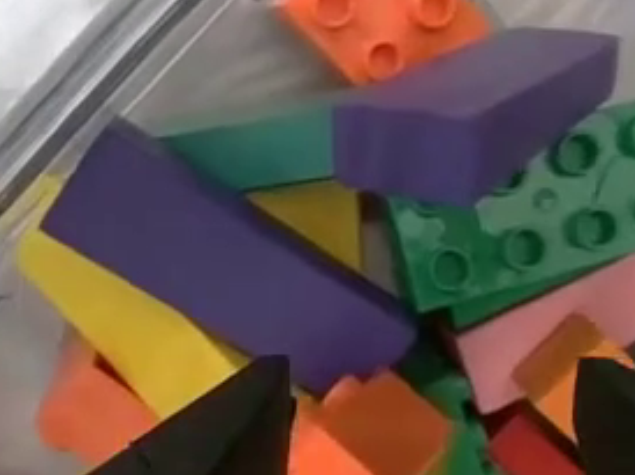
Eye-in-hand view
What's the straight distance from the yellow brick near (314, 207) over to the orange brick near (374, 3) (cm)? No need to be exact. 5
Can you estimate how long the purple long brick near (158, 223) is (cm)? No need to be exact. 7
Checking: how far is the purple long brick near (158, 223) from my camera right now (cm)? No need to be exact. 15
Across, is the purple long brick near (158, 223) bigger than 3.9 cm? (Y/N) N.
